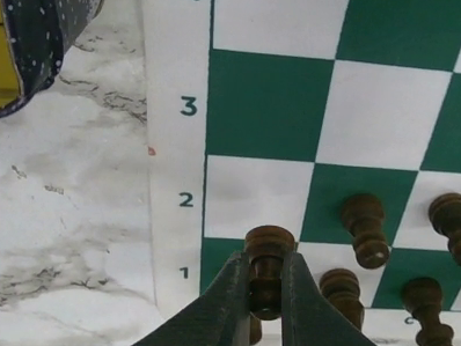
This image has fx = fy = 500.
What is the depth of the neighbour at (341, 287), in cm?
19.4
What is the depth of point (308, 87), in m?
0.154
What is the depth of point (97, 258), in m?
0.195
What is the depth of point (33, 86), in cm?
9.5
